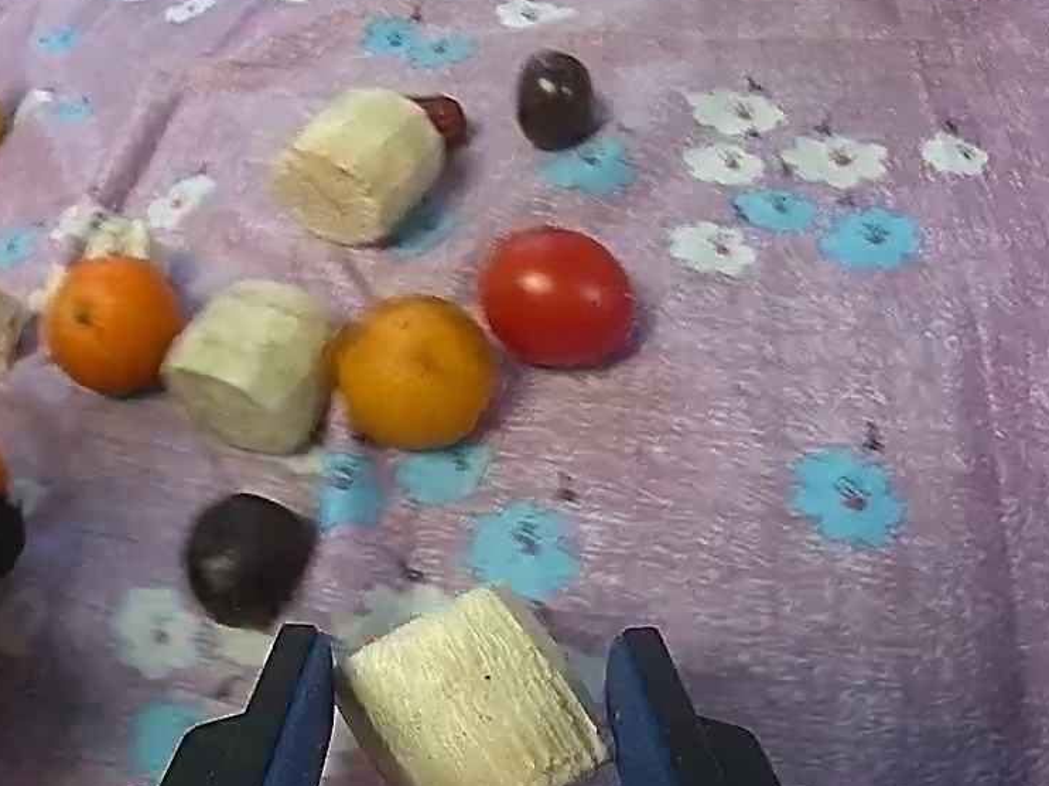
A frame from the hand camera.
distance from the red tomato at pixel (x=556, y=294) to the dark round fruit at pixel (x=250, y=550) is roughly 0.078 m
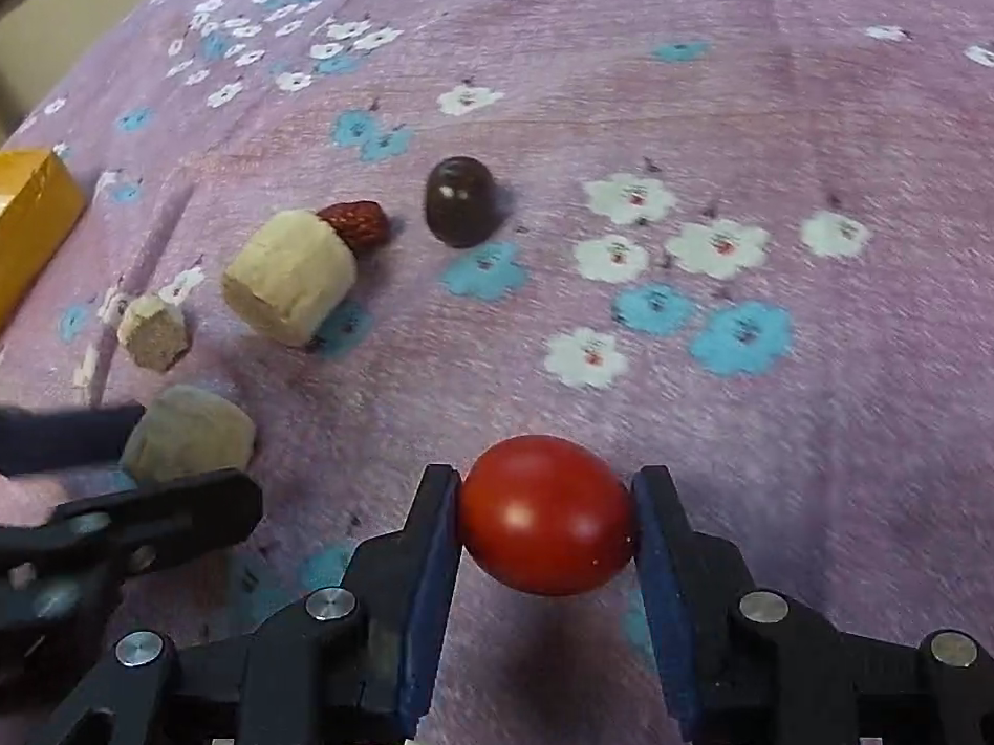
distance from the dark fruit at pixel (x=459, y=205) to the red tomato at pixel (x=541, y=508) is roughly 0.110 m
